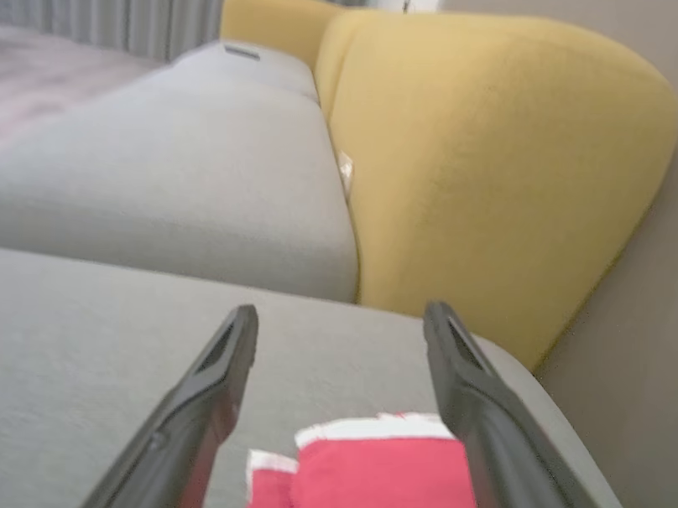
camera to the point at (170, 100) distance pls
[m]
0.925 metres
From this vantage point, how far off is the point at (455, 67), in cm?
51.1 centimetres
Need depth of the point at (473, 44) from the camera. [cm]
50.4 centimetres
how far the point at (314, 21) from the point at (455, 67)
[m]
2.272 metres
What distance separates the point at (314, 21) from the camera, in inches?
97.2 inches
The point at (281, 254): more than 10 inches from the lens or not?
Yes
